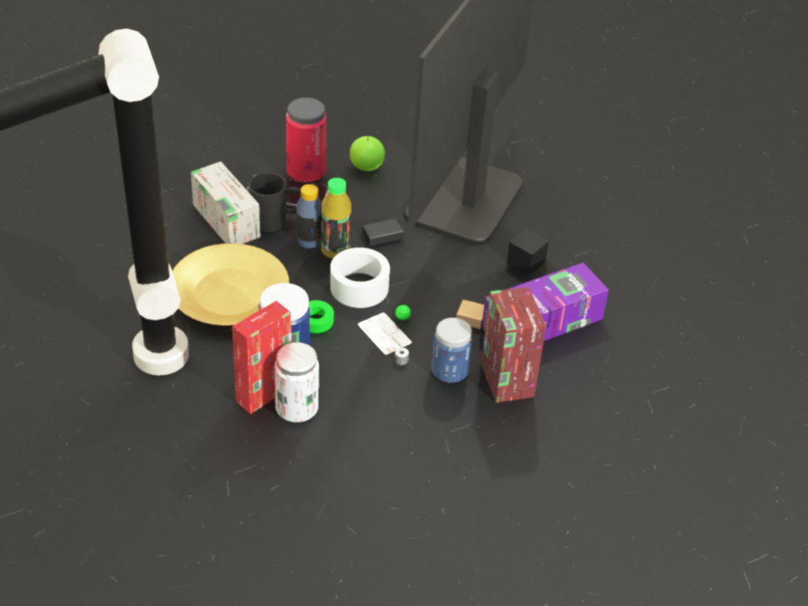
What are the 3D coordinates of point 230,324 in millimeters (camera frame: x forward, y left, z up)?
(2269, 292, -36)

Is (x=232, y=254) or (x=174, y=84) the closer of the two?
(x=232, y=254)

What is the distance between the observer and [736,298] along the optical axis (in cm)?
241.4

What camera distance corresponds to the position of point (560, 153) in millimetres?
2698

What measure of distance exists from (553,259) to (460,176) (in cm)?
27.6

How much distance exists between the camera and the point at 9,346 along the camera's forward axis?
2.24 metres

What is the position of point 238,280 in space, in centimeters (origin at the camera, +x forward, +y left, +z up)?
(237.8, 29.0, 4.0)

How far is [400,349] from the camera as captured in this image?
88.74 inches

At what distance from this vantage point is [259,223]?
2471mm

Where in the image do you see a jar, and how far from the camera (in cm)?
(451, 350), 217.3 cm

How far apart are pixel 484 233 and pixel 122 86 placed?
2.850 ft

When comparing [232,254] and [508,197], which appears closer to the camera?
[232,254]

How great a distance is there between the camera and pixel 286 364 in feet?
6.81

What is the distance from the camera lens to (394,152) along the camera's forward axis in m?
2.67

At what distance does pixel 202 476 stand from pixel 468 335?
475 millimetres

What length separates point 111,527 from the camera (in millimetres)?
1987

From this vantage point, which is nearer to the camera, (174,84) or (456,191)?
(456,191)

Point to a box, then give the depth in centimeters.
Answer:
(259, 353), 208.6 centimeters

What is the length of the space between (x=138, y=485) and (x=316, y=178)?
782 millimetres
